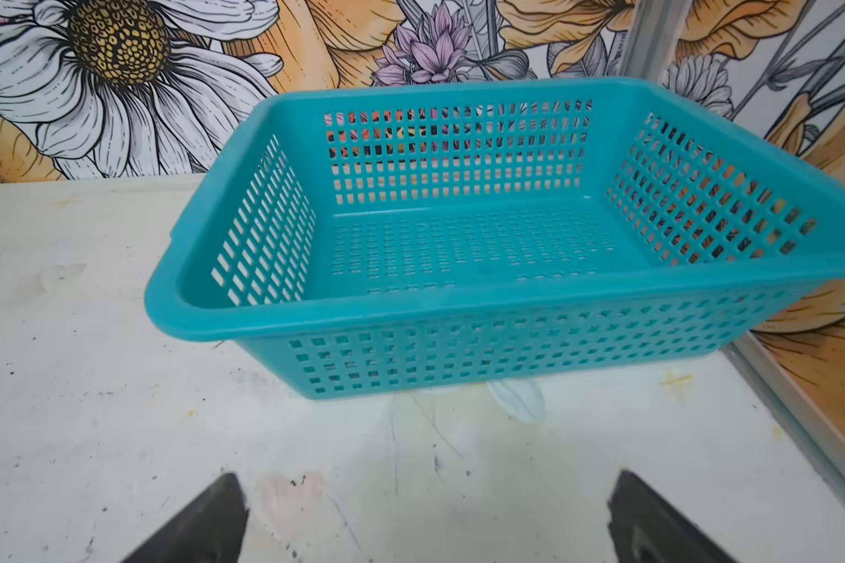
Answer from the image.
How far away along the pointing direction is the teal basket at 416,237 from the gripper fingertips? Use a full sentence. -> The teal basket at 416,237 lies ahead of the gripper tips, along the gripper axis, by 26.6 centimeters.
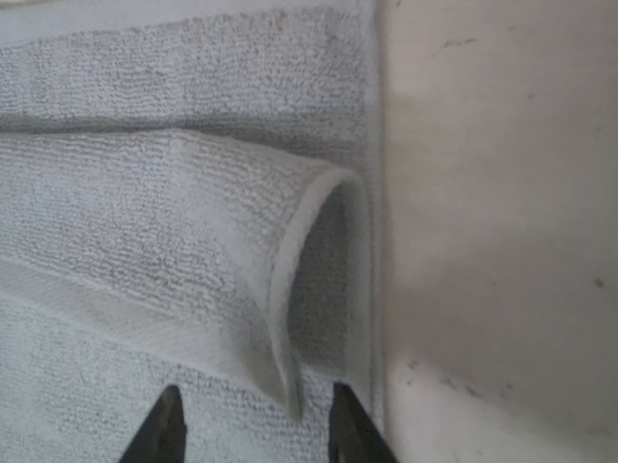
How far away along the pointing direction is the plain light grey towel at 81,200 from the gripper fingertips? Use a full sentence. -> The plain light grey towel at 81,200 lies ahead of the gripper tips, along the gripper axis, by 6.3 centimeters.
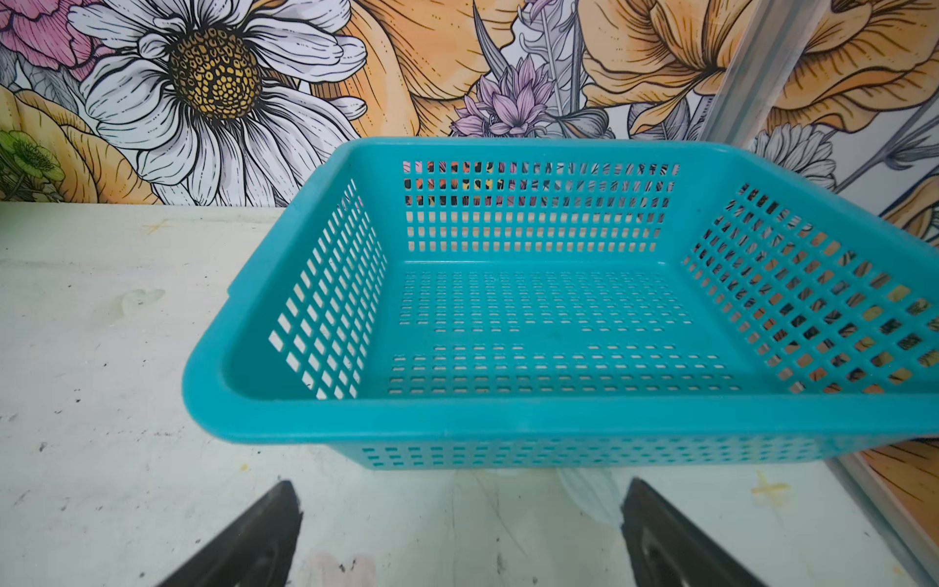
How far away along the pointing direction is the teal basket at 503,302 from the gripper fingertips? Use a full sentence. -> The teal basket at 503,302 lies ahead of the gripper tips, along the gripper axis, by 20.5 centimeters.
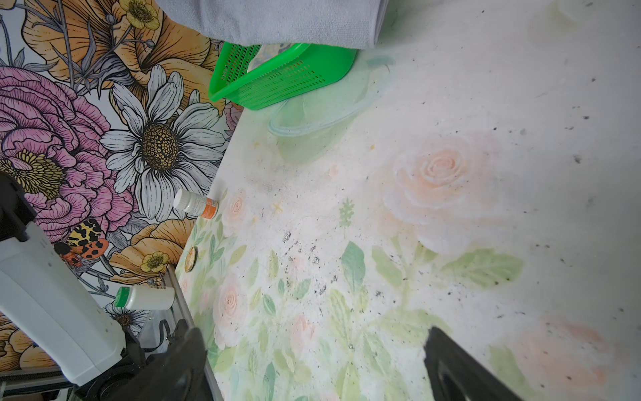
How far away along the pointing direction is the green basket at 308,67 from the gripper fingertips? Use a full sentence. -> The green basket at 308,67 lies ahead of the gripper tips, along the gripper axis, by 32.5 centimeters.
